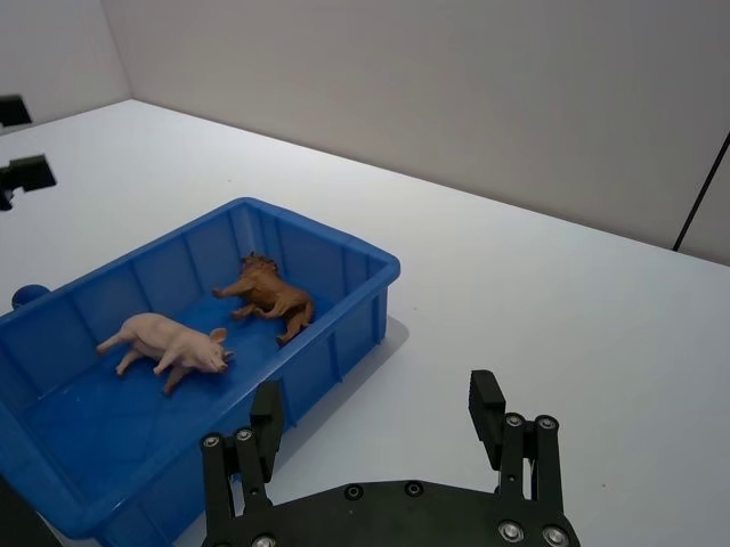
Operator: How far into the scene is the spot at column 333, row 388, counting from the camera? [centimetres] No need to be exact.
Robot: 32 centimetres
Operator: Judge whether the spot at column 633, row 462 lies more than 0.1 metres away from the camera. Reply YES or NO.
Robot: YES
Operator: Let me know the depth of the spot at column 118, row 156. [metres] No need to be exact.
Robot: 0.67 metres
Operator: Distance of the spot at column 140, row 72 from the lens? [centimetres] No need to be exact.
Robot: 86 centimetres
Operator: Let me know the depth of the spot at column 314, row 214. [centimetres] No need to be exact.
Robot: 52 centimetres
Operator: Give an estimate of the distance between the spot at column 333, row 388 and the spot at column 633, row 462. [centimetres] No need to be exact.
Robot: 20 centimetres
